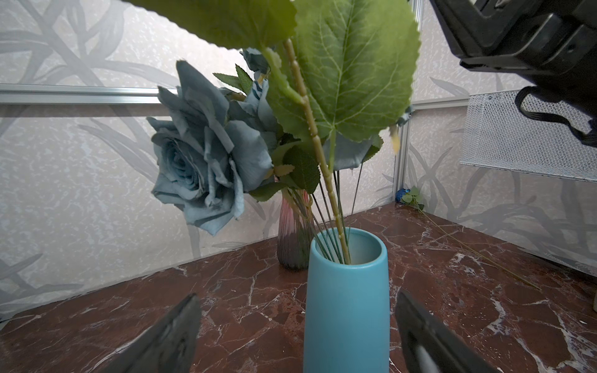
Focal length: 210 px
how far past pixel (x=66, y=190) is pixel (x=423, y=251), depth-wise 0.116 m
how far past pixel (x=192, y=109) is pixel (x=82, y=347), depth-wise 0.216 m
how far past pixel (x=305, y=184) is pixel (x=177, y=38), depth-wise 0.298 m
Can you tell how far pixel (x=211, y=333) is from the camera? 0.361 m
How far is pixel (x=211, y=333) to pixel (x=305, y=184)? 0.338 m
